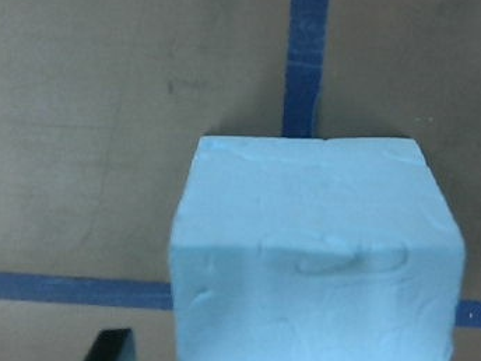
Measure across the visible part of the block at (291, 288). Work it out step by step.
Real size ≈ 5.8 cm
Edges: (172, 288), (460, 288)
Apparent size = 460 - 172 = 288 px
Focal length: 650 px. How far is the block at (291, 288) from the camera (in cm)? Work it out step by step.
Distance from the camera = focal length × real size / apparent size = 650 × 5.8 / 288 = 13.1 cm
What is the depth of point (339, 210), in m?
0.142
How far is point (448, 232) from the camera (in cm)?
13.4
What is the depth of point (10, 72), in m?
0.179
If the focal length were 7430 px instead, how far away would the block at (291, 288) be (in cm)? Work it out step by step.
Distance from the camera = focal length × real size / apparent size = 7430 × 5.8 / 288 = 149.6 cm
